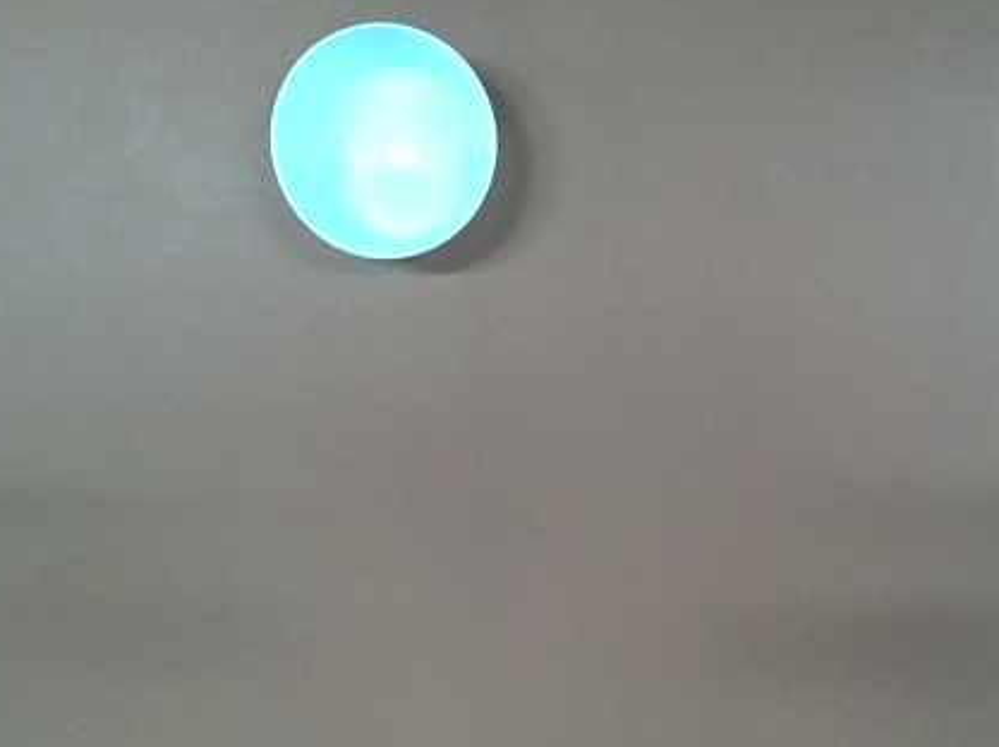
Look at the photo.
<question>Quick check: width of the blue bowl?</question>
<answer>119 mm.</answer>
<question>Guess how far the blue bowl is from the lens.</question>
<answer>521 mm.</answer>
